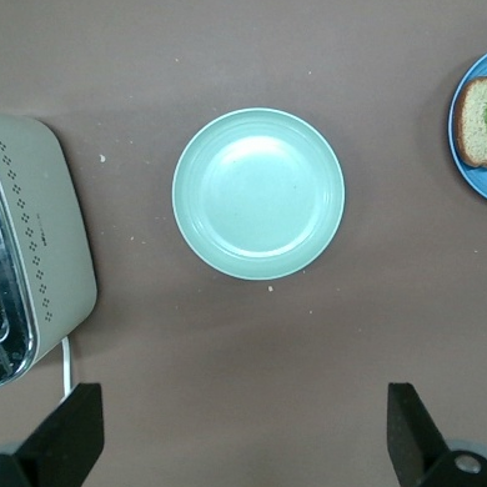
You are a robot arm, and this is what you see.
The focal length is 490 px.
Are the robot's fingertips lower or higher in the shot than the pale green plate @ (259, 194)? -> lower
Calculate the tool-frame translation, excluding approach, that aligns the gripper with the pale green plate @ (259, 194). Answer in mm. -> left: 12; up: 45
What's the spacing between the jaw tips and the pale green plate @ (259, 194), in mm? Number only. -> 419
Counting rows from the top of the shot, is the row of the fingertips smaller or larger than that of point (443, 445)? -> smaller
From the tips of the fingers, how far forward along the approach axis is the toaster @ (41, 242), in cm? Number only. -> 28.7
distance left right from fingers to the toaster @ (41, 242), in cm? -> left: 21.0
